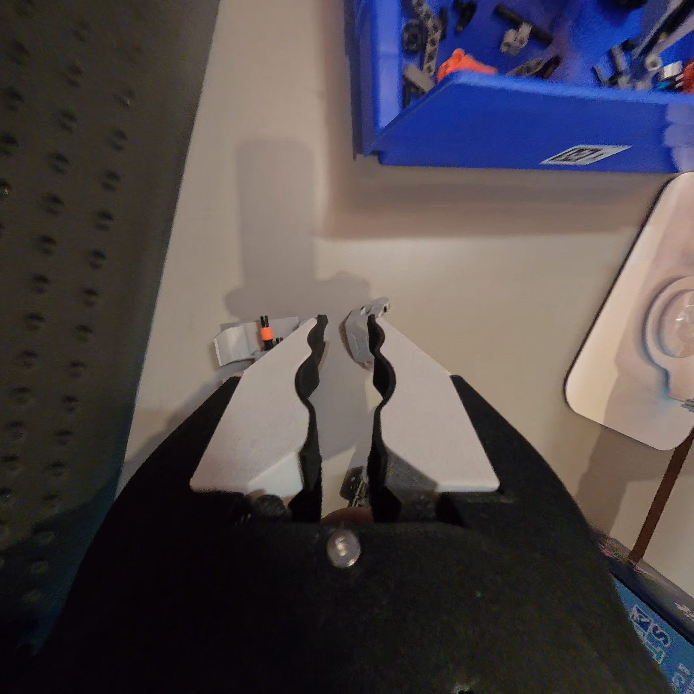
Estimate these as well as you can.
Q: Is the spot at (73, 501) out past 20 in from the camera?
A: no
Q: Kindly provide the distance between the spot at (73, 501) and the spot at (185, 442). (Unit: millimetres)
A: around 190 mm
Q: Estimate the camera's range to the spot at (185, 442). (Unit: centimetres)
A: around 7.2 cm
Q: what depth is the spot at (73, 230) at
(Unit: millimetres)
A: around 160 mm
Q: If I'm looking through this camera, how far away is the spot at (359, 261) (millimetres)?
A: around 212 mm
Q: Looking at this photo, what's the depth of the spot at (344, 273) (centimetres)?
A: around 21.2 cm
